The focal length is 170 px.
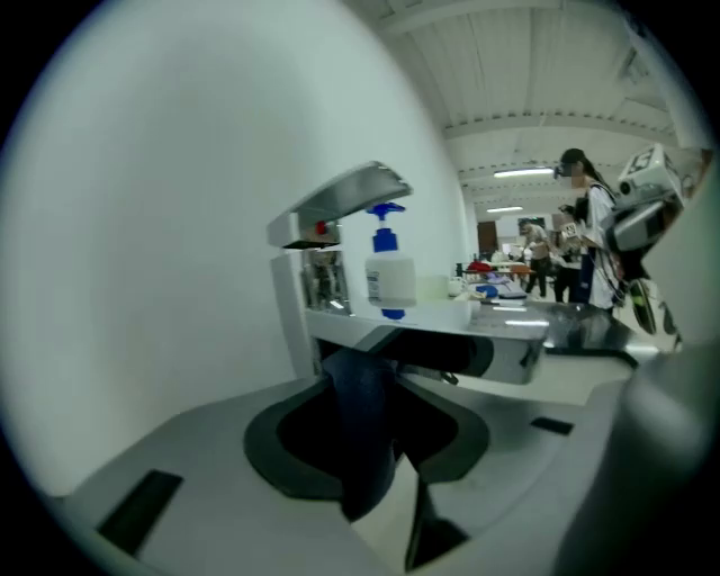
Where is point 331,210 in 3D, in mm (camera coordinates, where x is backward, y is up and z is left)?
(-98, 48, 19)

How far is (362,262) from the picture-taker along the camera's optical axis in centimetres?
29.2

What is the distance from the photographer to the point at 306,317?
3.83 inches

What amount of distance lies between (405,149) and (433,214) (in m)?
0.341

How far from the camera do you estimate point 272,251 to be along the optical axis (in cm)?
16.4

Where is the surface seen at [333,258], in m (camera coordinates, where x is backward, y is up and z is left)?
(-0.111, 0.020, 0.020)

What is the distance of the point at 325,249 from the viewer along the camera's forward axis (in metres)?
0.109

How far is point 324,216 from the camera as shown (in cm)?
10.1

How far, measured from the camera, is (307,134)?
0.609ft

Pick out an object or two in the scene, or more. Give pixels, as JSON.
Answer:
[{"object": "dark cloth", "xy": [360, 438]}]

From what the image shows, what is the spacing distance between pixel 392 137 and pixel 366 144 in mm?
199

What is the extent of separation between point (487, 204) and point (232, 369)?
543.0cm

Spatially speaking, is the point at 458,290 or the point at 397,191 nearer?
the point at 397,191

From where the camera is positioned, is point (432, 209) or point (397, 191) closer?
point (397, 191)

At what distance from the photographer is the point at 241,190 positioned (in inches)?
5.13

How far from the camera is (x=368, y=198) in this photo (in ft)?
0.275

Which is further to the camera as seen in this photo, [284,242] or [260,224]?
[260,224]

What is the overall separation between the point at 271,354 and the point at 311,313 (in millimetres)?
112
